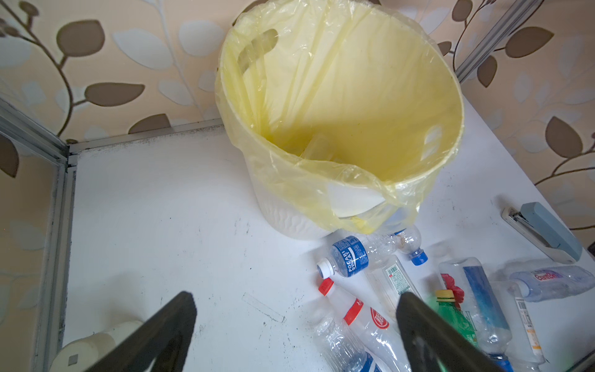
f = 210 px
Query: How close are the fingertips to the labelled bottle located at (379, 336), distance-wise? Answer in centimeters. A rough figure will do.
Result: The fingertips are 33 centimetres from the labelled bottle located at (379, 336).
